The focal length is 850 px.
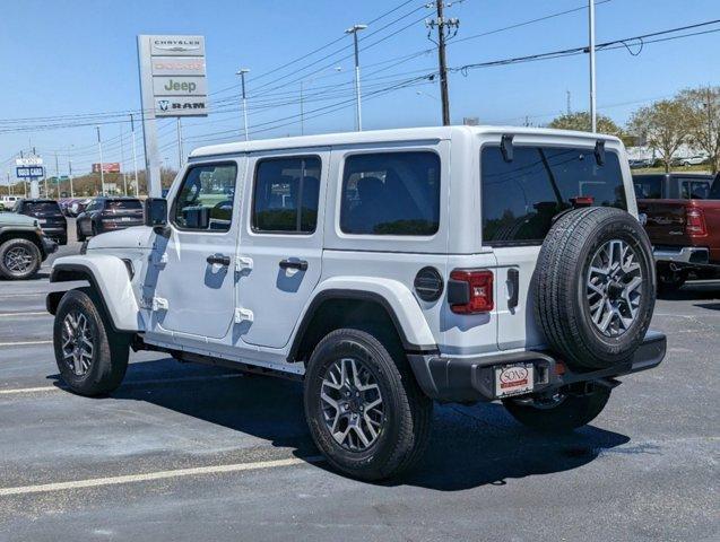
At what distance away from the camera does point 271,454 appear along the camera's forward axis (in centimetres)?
546

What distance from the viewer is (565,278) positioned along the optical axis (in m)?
4.49

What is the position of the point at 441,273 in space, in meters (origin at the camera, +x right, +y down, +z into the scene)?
(0.43, 0.01, 4.48)

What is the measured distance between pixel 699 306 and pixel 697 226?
1189 millimetres

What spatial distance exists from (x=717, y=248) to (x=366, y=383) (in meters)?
9.46

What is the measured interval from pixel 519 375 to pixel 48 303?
15.7 ft

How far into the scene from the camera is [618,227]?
4.66 m

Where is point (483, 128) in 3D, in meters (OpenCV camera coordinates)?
(0.66, -0.77, 4.60)

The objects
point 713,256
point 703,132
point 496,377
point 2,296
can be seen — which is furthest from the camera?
point 703,132

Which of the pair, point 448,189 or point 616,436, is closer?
point 448,189

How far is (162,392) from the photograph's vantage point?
7.32m

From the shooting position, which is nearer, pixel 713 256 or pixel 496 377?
pixel 496 377

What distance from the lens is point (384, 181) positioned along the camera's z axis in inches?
193

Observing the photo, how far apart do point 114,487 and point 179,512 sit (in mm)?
604

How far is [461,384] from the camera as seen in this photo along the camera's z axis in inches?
173

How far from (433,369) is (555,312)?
0.72m

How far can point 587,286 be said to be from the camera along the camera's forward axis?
455 centimetres

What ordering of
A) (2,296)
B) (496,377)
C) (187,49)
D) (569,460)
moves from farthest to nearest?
(187,49)
(2,296)
(569,460)
(496,377)

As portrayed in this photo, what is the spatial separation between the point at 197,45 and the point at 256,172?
1772 inches

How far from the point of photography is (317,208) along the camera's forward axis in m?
5.21

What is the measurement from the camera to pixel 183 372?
816cm

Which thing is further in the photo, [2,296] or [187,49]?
[187,49]

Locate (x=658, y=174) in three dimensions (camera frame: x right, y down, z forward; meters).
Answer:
(5.09, -1.65, 14.55)
